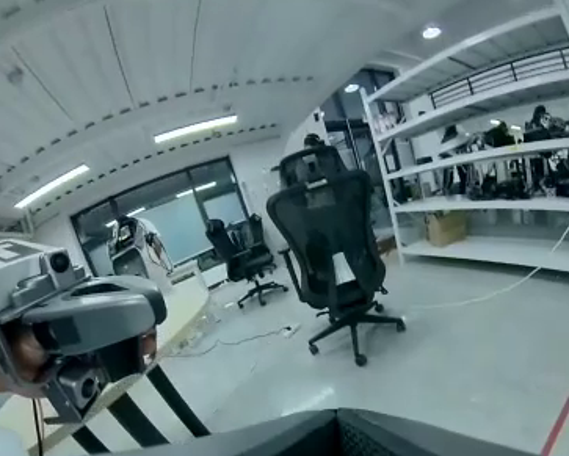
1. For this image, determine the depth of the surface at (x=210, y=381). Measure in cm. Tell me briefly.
The range from the camera to the surface at (x=210, y=381) is 159.9 centimetres.
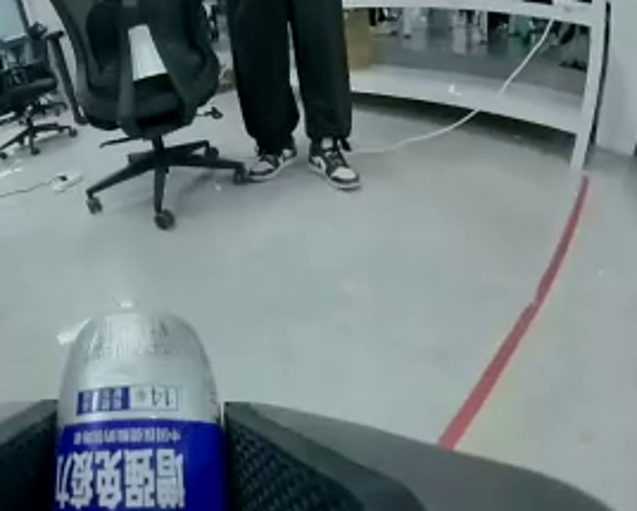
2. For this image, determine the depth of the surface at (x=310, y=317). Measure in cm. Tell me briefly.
The range from the camera to the surface at (x=310, y=317) is 89.7 centimetres.
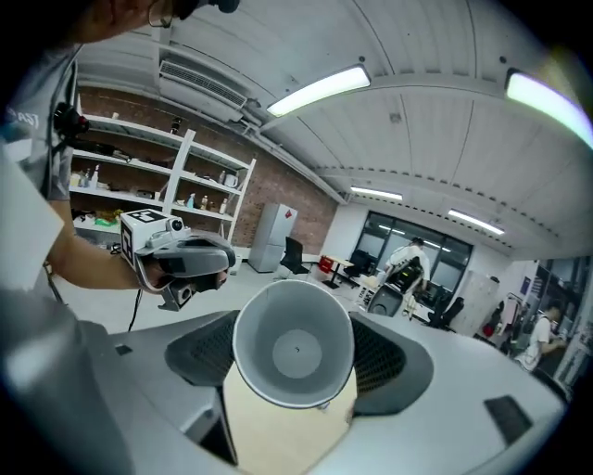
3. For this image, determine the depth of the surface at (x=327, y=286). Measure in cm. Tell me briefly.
The range from the camera to the surface at (x=327, y=286) is 367.5 centimetres.
